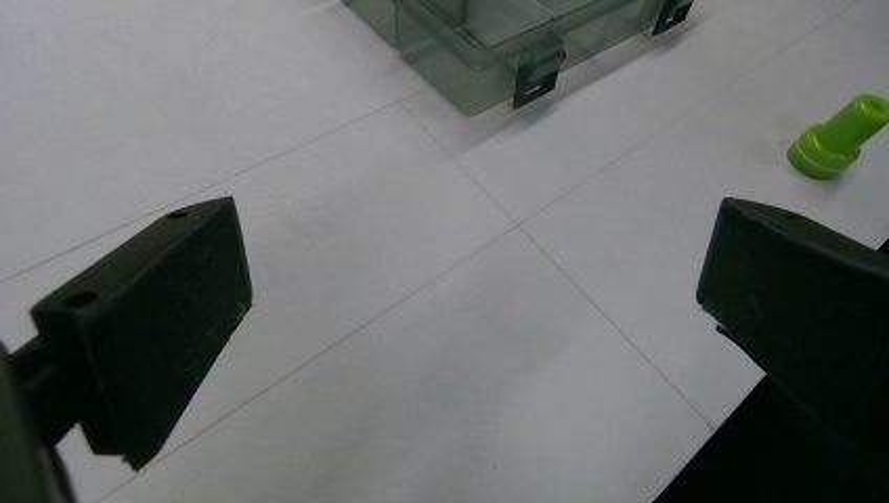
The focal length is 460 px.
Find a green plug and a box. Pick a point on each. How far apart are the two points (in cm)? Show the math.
Green plug: pixel (825, 151), depth ≈ 22.2 cm
Box: pixel (502, 51), depth ≈ 20.0 cm
Offset in the image plane ≈ 16.7 cm
Depth offset = 22.2 − 20.0 = 2.2 cm
Straight-line distance = √(offset in the image plane² + depth offset²) = √(16.7² + 2.2²) = 16.8 cm
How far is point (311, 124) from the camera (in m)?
0.222
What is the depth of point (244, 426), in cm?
15.1
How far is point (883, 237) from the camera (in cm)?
21.7
